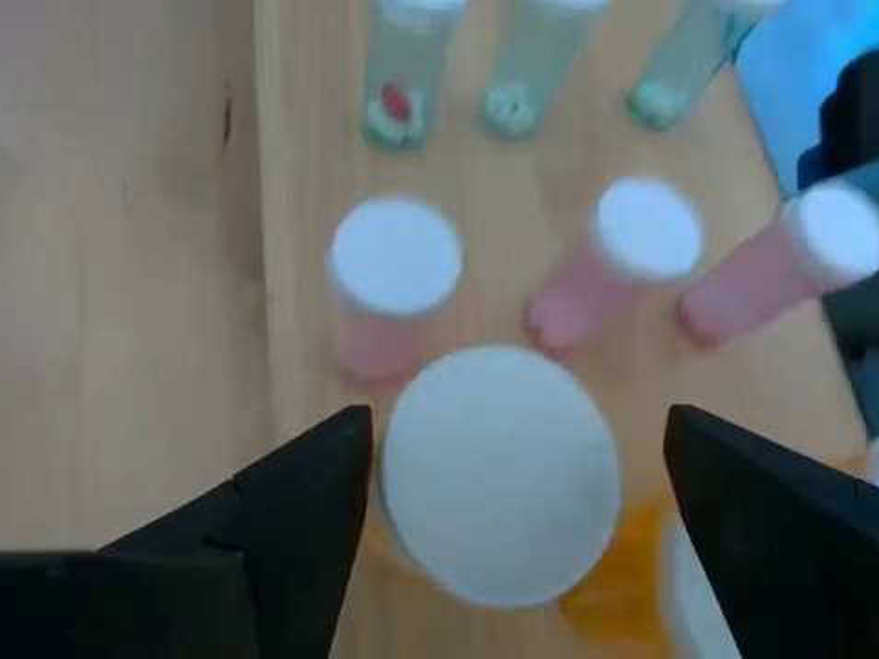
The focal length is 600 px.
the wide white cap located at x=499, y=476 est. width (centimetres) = 4.3
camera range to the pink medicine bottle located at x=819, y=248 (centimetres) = 14.6
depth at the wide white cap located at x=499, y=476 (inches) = 4.0
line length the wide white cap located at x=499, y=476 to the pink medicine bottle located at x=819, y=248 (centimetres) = 10.4
